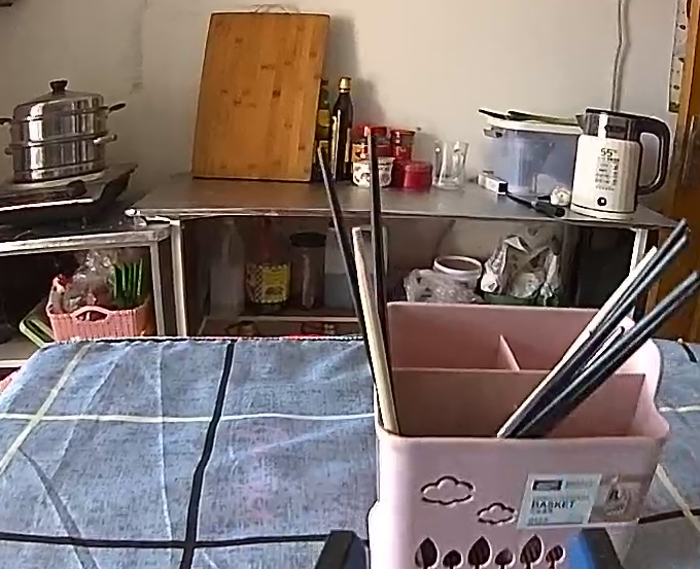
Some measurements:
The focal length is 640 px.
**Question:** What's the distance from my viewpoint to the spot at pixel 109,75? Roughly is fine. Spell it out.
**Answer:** five feet

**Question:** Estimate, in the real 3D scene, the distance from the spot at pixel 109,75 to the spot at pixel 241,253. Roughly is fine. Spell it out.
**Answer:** two feet

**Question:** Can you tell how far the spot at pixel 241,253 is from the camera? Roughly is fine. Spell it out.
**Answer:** five feet

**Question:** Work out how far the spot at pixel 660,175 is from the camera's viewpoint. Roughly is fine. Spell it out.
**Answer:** four feet

